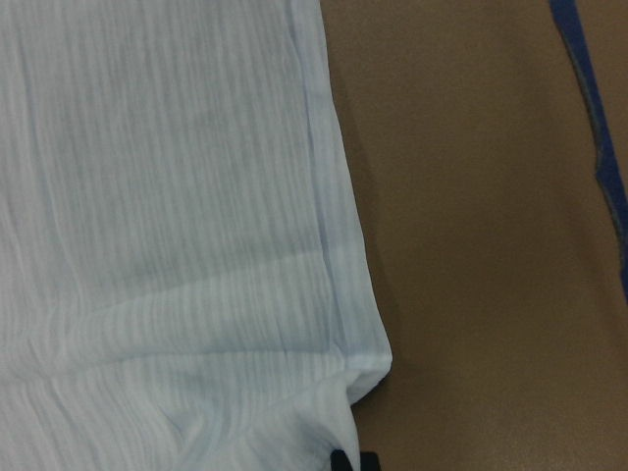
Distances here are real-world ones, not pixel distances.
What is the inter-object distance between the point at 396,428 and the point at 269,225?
0.327 ft

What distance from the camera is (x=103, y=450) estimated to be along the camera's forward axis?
0.651ft

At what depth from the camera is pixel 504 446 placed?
186 mm

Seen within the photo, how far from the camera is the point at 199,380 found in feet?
0.633

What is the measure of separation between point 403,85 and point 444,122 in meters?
0.022

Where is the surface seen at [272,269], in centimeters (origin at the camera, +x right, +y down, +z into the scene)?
(-1.8, 1.5, 18.9)

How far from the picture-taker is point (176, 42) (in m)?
0.189

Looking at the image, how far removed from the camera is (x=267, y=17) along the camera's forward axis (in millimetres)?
186

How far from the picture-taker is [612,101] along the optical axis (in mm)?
177

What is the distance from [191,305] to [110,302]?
3.6cm

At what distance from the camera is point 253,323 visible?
0.189 meters

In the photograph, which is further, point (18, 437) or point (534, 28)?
point (18, 437)

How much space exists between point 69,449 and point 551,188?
9.19 inches

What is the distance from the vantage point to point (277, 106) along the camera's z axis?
7.35 inches

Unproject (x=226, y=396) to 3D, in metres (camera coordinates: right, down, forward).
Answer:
(-0.038, 0.069, 0.192)

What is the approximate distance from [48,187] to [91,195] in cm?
2.0

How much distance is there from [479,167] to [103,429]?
195 millimetres

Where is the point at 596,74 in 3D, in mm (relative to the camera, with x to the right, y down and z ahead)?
(110, -63, 177)

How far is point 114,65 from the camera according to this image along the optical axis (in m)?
0.192
